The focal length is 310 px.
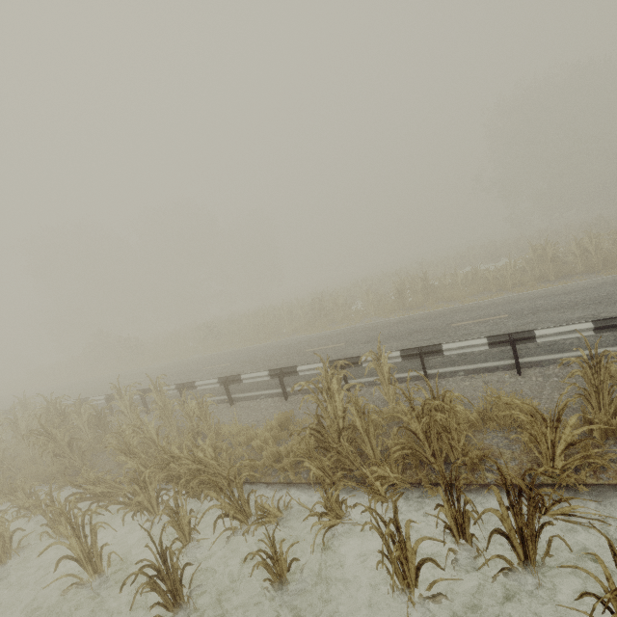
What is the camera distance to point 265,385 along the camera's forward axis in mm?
10633

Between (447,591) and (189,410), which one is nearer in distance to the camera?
(447,591)

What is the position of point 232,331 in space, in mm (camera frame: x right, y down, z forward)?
(-5485, 1642, 22359)

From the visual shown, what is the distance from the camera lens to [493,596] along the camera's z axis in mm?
3725

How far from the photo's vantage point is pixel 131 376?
19.1 m

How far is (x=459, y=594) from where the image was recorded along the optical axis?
12.6ft

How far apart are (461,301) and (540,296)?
12.2 ft

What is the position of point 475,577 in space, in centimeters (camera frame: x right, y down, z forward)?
(212, 341, 391)

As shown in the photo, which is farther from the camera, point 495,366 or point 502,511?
point 495,366

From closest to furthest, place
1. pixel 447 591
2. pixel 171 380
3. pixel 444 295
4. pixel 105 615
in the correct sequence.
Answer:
pixel 447 591, pixel 105 615, pixel 171 380, pixel 444 295

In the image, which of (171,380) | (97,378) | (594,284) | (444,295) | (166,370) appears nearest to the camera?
(594,284)

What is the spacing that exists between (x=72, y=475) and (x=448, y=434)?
32.8ft

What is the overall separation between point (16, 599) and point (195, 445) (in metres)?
4.14

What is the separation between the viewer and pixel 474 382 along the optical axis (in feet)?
23.6

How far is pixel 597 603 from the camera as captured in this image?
2.39 meters

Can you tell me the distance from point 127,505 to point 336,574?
172 inches

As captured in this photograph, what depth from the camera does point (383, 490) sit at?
445cm

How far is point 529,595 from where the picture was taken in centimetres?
353
